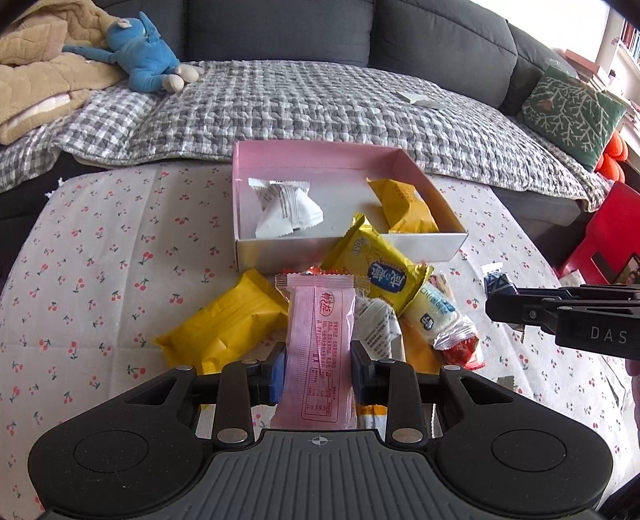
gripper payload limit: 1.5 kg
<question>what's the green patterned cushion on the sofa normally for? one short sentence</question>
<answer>It's normally used to lean or rest on while sitting on the sofa.</answer>
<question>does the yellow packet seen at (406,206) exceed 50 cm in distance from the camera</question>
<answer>No.</answer>
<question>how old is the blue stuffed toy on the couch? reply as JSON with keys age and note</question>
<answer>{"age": null, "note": "can't tell the toy's age from the photo"}</answer>
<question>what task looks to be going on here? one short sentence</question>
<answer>The gripper seems to be sorting small wrapped packets into an open box.</answer>
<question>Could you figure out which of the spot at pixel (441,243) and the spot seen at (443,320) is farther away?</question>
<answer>The spot at pixel (441,243).</answer>
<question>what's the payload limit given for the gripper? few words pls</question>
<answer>1.5 kg</answer>
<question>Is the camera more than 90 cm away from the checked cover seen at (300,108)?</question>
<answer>No.</answer>
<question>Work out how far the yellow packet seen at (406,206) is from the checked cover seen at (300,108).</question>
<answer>Approximately 26 cm.</answer>
